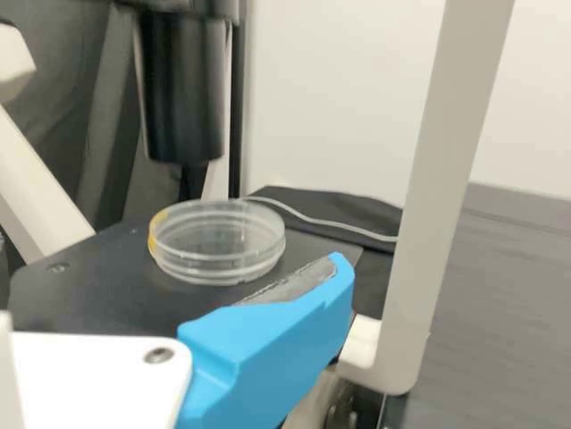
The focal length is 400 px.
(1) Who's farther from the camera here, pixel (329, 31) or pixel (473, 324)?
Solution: pixel (329, 31)
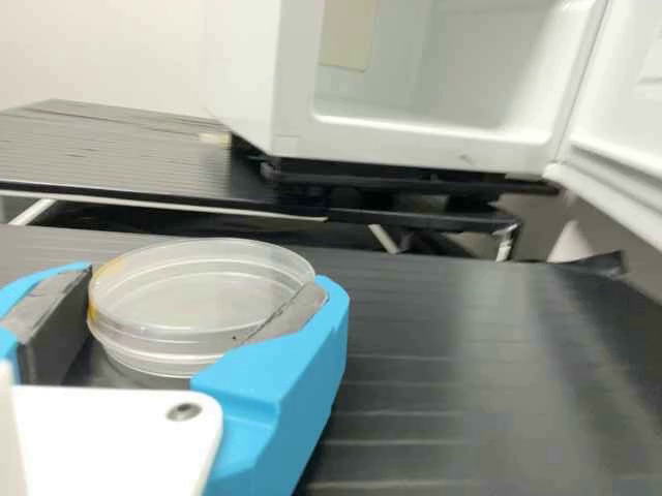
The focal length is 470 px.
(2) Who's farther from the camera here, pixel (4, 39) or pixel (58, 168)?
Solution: pixel (4, 39)
